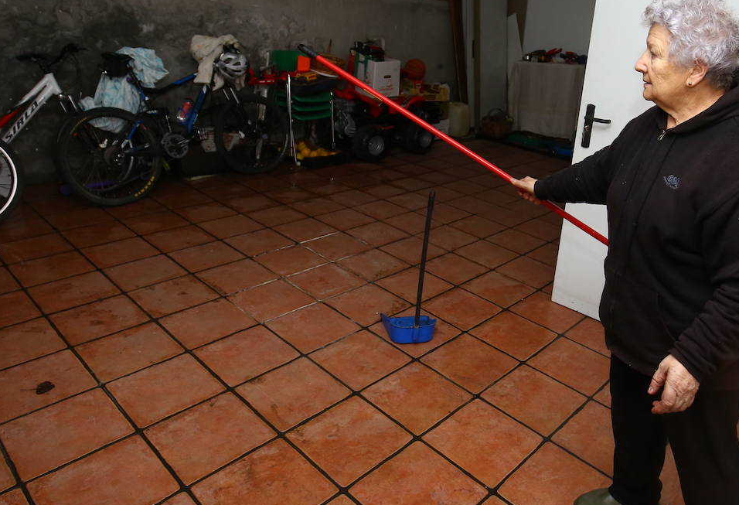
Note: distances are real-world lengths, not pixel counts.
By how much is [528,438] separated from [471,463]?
0.90ft

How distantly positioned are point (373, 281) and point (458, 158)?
10.4 feet

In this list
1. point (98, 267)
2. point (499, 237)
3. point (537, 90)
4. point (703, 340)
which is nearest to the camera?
point (703, 340)

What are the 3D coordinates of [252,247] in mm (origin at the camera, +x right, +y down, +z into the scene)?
(-748, -33, 3660)

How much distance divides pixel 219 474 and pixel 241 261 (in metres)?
1.70

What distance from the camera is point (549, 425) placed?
2259mm

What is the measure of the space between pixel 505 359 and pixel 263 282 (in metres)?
1.40

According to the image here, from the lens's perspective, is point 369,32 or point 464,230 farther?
point 369,32

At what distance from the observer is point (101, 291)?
3.04 meters

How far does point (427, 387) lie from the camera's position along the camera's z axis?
2441 millimetres

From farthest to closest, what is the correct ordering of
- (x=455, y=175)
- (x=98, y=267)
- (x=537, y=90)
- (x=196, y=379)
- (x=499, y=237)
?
(x=537, y=90) > (x=455, y=175) > (x=499, y=237) > (x=98, y=267) > (x=196, y=379)

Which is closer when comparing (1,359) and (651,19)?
(651,19)

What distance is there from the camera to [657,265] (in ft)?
4.42

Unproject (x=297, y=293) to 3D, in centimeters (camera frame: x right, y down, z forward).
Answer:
(-40, 22, 315)

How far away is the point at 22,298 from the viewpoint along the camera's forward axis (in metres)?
2.91

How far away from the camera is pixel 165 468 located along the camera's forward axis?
1.97m

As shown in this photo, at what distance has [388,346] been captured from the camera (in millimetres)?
2722

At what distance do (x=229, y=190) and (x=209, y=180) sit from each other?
0.33 meters

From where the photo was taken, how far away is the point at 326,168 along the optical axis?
17.9 feet

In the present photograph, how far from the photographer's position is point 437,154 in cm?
628

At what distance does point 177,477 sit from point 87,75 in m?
3.58

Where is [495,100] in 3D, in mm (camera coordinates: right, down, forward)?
(1693, -2045, 7570)

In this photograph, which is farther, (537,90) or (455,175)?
(537,90)
